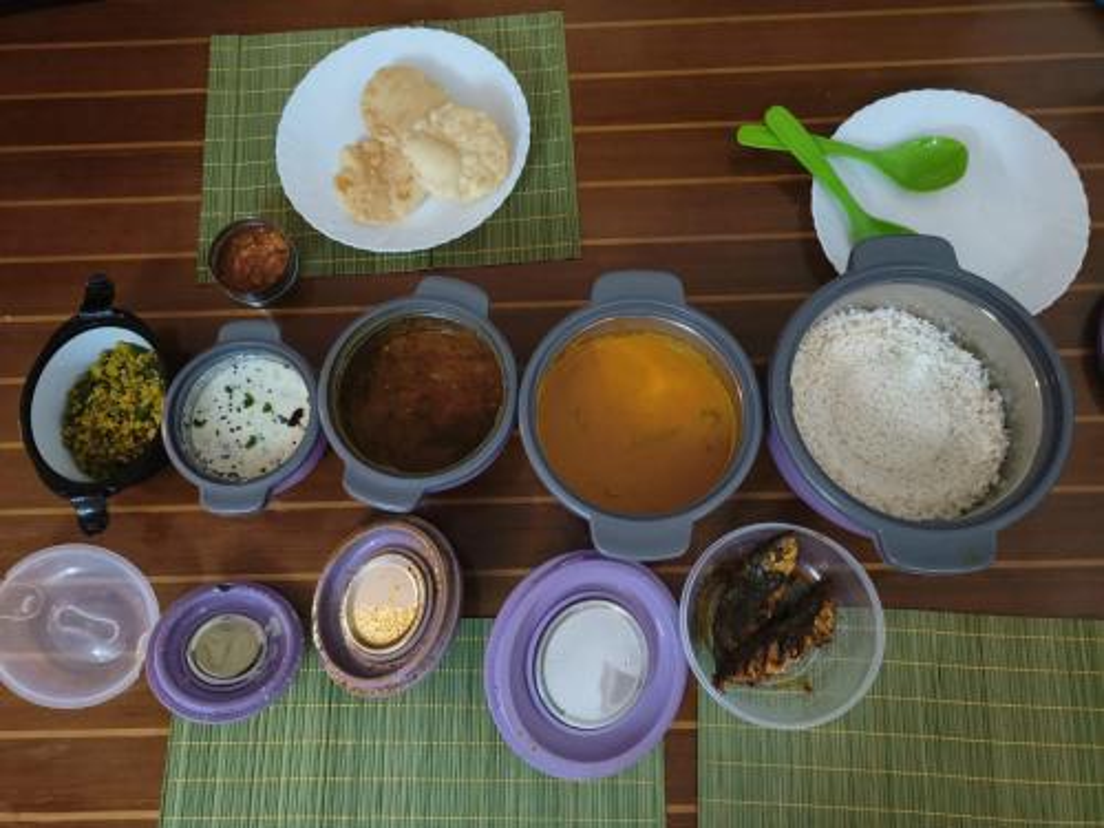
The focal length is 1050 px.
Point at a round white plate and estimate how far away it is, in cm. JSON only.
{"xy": [979, 208], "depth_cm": 102.3}
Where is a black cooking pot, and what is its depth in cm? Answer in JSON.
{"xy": [54, 396], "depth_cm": 98.6}
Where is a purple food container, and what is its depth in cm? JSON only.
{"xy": [1005, 361], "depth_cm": 89.6}
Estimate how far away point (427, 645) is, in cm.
90.1
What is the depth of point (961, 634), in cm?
94.0
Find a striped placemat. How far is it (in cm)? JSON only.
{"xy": [285, 65], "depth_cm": 116.0}
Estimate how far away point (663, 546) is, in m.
0.829
